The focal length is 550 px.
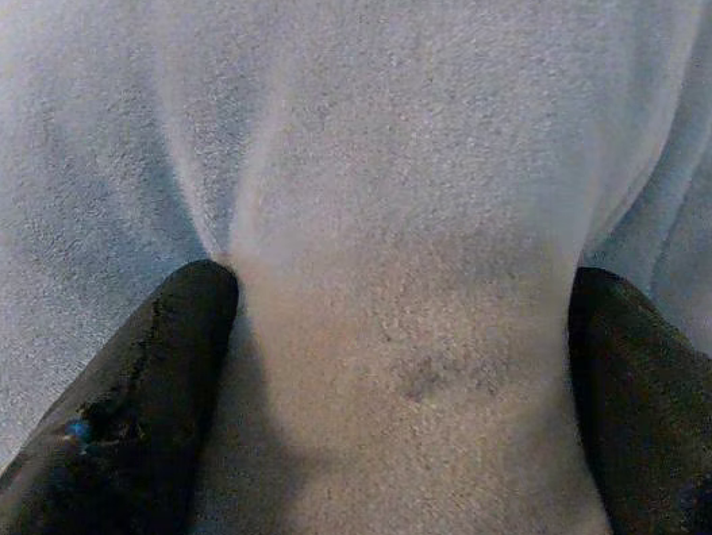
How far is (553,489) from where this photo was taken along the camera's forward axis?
0.07 metres

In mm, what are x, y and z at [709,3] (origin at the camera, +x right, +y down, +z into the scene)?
(52, -39, 80)

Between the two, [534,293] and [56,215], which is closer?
[534,293]

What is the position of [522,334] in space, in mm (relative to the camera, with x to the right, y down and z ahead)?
(23, 9, 75)

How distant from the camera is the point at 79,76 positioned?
0.305 feet

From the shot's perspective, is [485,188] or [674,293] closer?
[485,188]

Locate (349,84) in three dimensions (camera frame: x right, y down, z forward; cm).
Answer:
(-0.1, -2.6, 7.6)

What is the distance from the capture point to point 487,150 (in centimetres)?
7.1

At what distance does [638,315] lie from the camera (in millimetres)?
77

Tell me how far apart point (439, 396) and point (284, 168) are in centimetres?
4.0

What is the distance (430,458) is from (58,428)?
4.5 cm

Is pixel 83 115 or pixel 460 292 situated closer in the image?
pixel 460 292

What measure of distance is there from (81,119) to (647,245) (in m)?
0.10

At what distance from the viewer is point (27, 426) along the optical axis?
98 mm

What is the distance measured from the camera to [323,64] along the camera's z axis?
0.255ft

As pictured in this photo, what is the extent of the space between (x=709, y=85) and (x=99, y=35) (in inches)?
3.99

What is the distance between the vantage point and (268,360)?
0.275ft

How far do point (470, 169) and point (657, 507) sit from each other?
4.7cm

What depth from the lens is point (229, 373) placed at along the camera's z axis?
86mm

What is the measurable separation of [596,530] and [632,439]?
0.043ft

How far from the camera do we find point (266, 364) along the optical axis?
0.275ft
